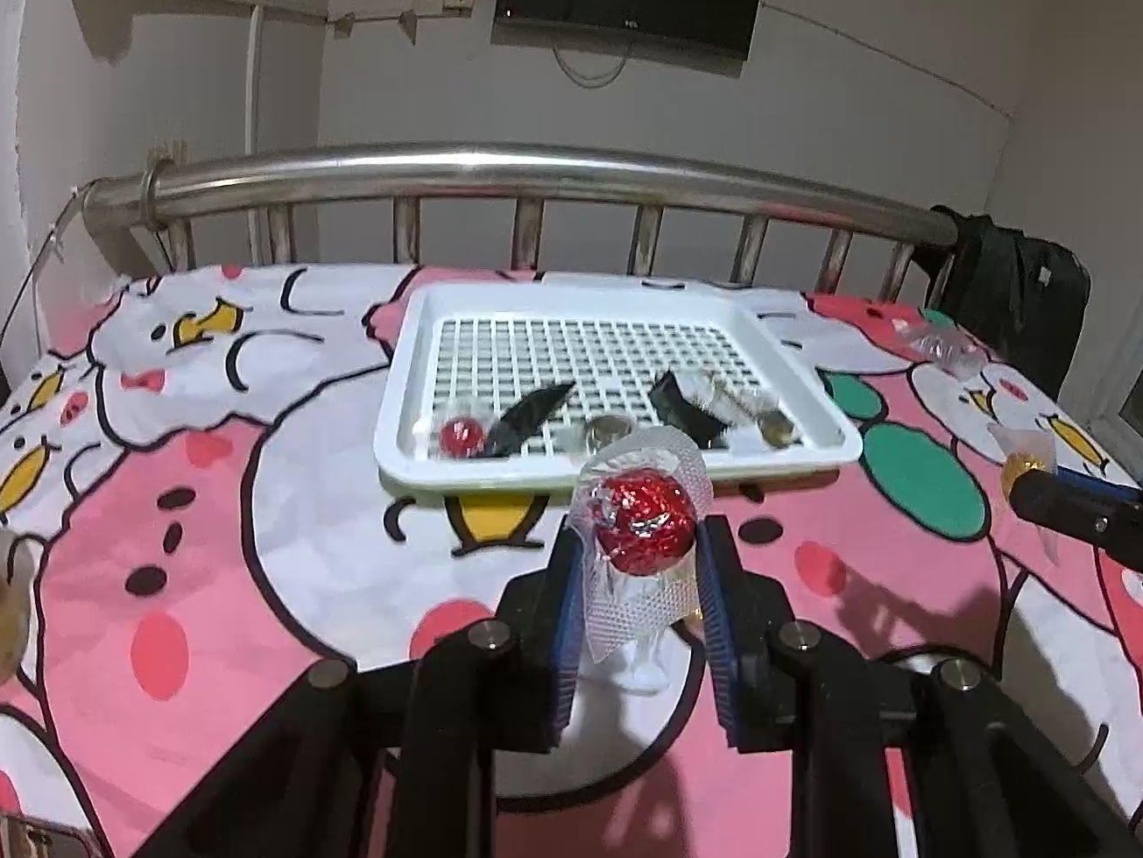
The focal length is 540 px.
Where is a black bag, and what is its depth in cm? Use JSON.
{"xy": [1017, 289], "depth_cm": 78.5}
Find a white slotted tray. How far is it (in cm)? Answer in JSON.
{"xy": [491, 344], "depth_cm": 43.2}
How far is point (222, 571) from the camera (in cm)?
20.5
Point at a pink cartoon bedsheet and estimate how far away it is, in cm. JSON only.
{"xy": [194, 514], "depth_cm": 22.6}
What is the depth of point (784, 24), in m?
1.405
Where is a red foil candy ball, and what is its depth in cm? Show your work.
Location: (642, 510)
Edges: (620, 473), (667, 567)
Size in the image = √((667 - 620)² + (567 - 473)²) = 105 px
Real size ≈ 2.4 cm
Depth = focal length × real size / size in the image = 540 × 2.4 / 105 = 12.3 cm
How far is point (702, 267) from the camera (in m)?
1.807
